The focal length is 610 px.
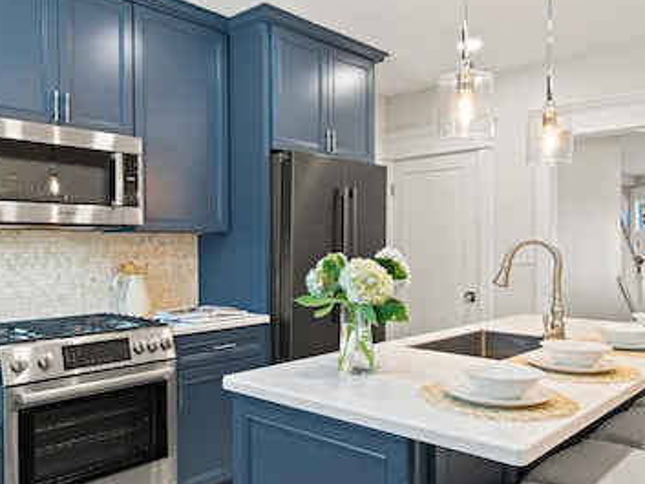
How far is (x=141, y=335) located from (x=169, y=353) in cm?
16

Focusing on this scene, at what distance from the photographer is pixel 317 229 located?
338 cm

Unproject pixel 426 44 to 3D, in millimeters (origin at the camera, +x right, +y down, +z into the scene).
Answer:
(642, -1236, 3870)

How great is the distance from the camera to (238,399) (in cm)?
173

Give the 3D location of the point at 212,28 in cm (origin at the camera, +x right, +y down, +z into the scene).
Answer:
(-62, -119, 335)

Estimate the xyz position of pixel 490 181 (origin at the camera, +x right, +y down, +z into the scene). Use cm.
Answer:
(119, -43, 447)

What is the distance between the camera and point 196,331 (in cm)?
286

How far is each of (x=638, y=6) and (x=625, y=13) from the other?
0.10 meters

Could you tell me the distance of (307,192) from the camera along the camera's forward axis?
10.9ft

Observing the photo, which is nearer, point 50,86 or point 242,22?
point 50,86

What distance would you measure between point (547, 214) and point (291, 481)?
3.14 m

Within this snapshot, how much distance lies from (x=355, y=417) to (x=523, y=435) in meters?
0.36

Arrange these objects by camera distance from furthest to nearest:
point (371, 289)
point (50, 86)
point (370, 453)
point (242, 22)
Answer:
point (242, 22), point (50, 86), point (371, 289), point (370, 453)

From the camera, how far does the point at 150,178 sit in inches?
121

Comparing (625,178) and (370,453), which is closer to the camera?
(370,453)

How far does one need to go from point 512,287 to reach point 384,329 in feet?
3.16

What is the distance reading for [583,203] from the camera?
6006 mm

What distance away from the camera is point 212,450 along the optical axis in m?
2.98

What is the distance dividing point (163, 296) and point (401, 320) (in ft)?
6.65

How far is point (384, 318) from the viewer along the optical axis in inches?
68.0

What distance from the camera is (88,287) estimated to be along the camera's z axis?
3130 mm

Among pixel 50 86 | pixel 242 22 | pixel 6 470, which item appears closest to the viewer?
pixel 6 470

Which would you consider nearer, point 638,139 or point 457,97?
point 457,97
